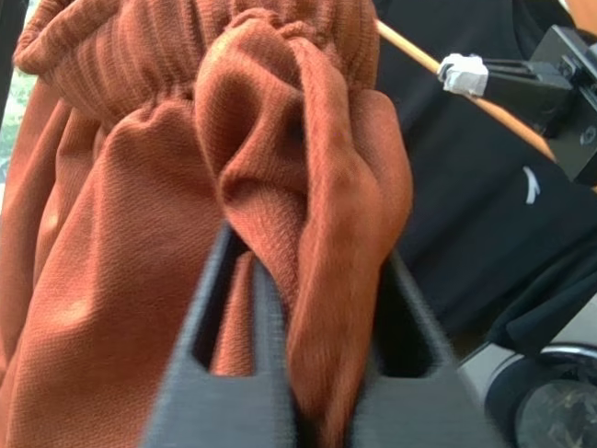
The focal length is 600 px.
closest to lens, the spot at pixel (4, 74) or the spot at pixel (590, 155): the spot at pixel (590, 155)
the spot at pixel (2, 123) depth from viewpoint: 949 millimeters
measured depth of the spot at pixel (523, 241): 840 millimeters
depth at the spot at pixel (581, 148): 337 millimeters
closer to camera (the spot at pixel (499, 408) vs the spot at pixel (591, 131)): the spot at pixel (591, 131)
